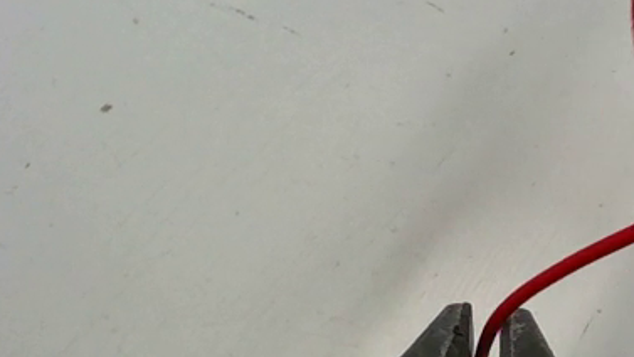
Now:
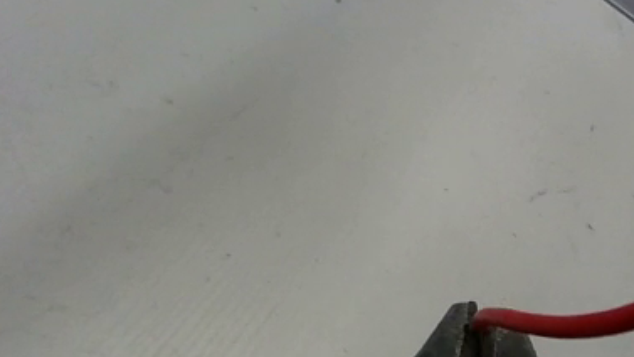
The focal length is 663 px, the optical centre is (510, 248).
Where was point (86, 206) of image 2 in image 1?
[346, 247]
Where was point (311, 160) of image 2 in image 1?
[493, 194]
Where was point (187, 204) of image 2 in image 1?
[408, 239]
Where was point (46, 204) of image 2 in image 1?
[323, 249]
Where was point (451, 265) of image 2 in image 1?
[603, 269]
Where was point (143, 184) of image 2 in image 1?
[379, 227]
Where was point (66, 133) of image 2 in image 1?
[331, 197]
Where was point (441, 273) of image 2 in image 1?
[595, 277]
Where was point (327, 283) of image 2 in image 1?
[505, 291]
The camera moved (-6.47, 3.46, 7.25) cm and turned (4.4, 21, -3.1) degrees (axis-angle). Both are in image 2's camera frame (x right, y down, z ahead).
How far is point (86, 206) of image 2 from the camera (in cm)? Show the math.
Match in image 1: (346, 247)
Lens distortion: small
With the camera's turn undone = (346, 247) rotated by (-4.4, -21, 3.1) degrees = (46, 285)
Shift in y = 285 - 206 = 79 px
Pixels from centre = 285 - 248 = 37 px
Depth = (focal length * move down - pixels from centre * move ahead) / shift = (663 * 3.46 - 37 * 7.25) / 79 = (2293.98 - 268.25) / 79 = 2025.73 / 79 = 25.6 cm
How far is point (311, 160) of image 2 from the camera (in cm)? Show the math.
Match in image 1: (493, 194)
Lens distortion: small
With the camera's turn undone = (493, 194) rotated by (-4.4, -21, 3.1) degrees = (238, 235)
Shift in y = 235 - 160 = 75 px
Pixels from centre = 235 - 248 = -13 px
Depth = (focal length * move down - pixels from centre * move ahead) / shift = (663 * 3.46 - (-13) * 7.25) / 75 = (2293.98 - (-94.25)) / 75 = 2388.23 / 75 = 31.8 cm
